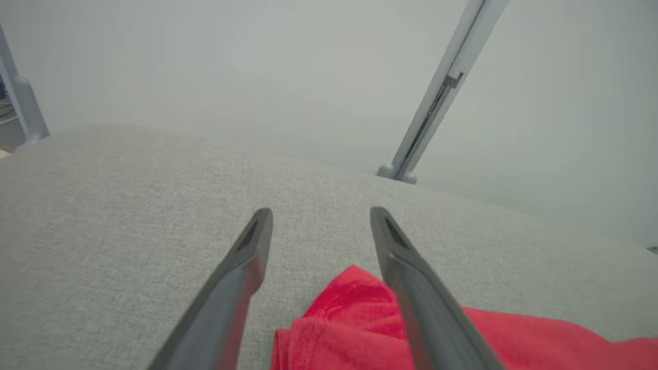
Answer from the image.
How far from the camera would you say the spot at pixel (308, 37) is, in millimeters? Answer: About 535 mm.
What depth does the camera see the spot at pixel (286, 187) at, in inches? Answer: About 11.5 in.
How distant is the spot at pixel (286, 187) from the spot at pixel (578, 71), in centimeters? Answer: About 70.3 cm.
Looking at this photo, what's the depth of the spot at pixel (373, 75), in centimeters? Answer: About 57.6 cm.
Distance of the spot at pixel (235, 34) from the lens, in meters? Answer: About 0.535 m.
